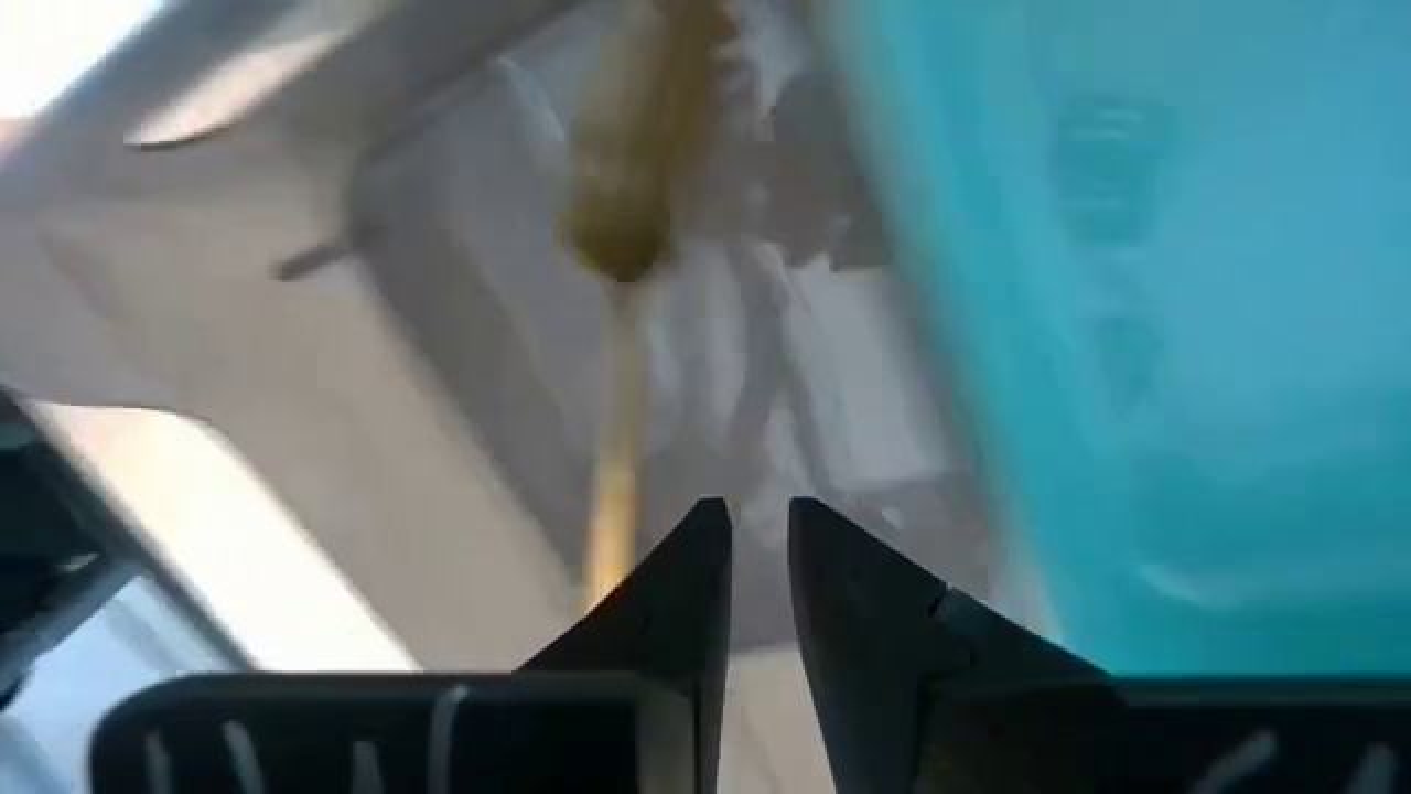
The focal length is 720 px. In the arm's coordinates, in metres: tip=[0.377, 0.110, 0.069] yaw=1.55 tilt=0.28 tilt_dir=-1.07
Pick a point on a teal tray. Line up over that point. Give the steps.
Teal tray: pixel (1103, 287)
Spot straight below the gripper: (817, 343)
Offset right in the picture ≈ 0.058 m
Offset up in the picture ≈ 0.019 m
Picture right, in the arm's axes = (cos(yaw), sin(yaw)) = (cos(1.55), sin(1.55)) = (0.021, 1.000)
Picture up, in the arm's axes = (-sin(yaw), cos(yaw)) = (-1.000, 0.021)
Move = offset right × picture right + offset up × picture up = 0.058 × (0.021, 1.000) + 0.019 × (-1.000, 0.021) = (-0.018, 0.058) m
New position = tip + move = (0.377, 0.110) + (-0.018, 0.058) = (0.359, 0.168) m
Length of the move = √((-0.018)² + 0.058²) = 0.061 m
Lined up to begin with (within 0.02 m)? 0.061 ≥ 0.02, so no
